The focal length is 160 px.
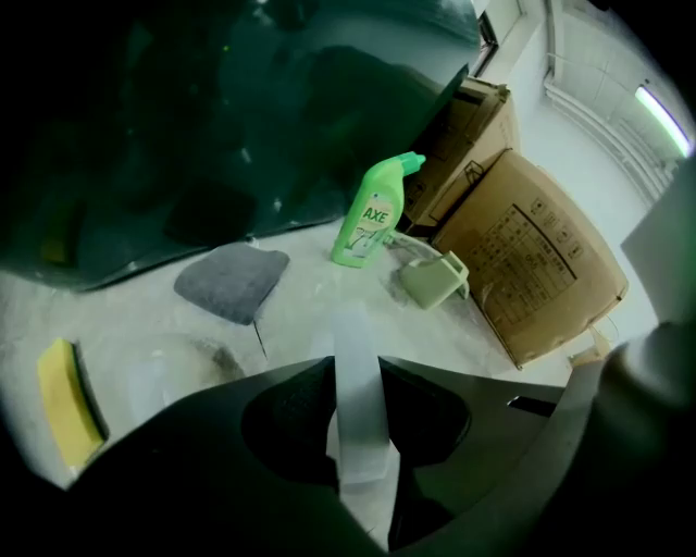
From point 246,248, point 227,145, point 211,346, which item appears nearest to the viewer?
point 227,145

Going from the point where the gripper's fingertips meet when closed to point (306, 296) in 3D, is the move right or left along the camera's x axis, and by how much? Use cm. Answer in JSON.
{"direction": "left", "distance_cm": 7.6}

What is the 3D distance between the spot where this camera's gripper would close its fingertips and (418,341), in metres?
0.22

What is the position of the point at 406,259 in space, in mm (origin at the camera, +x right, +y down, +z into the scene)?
(158, -56, 448)

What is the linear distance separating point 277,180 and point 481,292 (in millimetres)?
621

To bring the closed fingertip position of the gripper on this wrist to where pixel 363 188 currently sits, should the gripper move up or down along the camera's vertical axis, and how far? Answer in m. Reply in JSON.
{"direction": "up", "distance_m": 0.183}

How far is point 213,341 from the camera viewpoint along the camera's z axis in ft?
0.52

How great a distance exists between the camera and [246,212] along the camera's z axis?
0.20 metres

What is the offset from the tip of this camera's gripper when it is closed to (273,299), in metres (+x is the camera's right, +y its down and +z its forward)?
(-0.118, -0.024, 0.114)

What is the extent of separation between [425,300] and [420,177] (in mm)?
360

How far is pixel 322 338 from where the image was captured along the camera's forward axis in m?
0.22

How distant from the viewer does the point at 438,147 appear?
350 millimetres

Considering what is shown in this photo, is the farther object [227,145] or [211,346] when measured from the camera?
[211,346]

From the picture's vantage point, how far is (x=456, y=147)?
1.038 ft

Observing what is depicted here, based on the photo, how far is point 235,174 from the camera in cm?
14.6

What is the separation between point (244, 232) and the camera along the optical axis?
0.23 metres

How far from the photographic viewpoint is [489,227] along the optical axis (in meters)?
0.41

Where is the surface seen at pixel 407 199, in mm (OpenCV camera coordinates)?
(179, -251, 472)

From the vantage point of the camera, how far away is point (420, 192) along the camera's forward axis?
17.06 inches

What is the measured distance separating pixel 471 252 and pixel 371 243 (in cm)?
41.1

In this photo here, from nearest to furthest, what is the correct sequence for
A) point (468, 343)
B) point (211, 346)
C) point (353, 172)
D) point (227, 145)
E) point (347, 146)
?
1. point (227, 145)
2. point (211, 346)
3. point (347, 146)
4. point (353, 172)
5. point (468, 343)

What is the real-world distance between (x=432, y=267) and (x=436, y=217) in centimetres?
29.2

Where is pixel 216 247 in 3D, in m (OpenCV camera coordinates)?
(-0.213, -0.051, 0.219)

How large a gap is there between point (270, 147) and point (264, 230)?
5.74 inches

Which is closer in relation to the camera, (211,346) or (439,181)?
(211,346)

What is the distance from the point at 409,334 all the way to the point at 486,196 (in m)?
0.49

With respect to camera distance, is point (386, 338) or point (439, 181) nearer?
point (386, 338)
